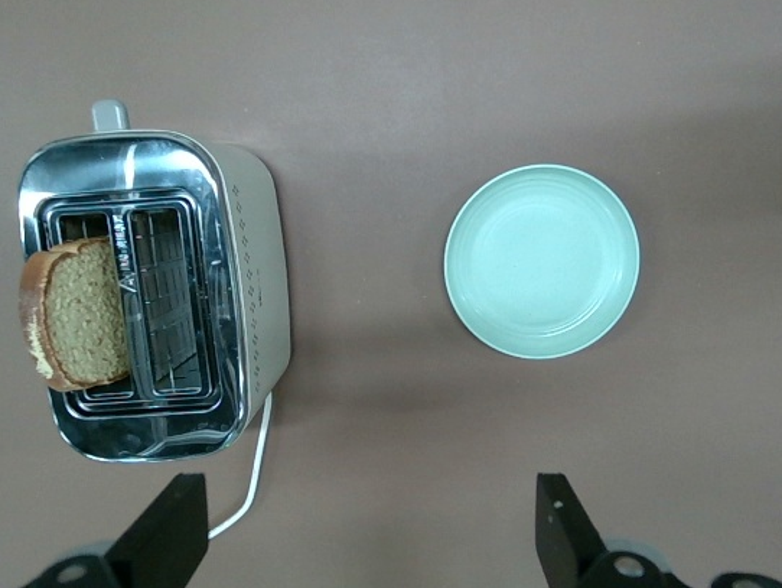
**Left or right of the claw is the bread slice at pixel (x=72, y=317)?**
left

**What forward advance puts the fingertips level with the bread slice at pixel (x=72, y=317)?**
22.3 cm

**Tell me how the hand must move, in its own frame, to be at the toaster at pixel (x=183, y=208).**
left 15.1 cm / up 8.8 cm / forward 24.4 cm

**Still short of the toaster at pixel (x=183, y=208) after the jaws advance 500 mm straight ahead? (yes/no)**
no

